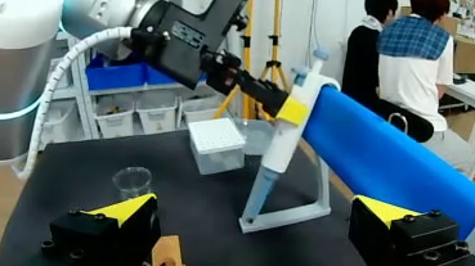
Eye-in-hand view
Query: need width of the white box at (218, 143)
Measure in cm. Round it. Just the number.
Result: 11
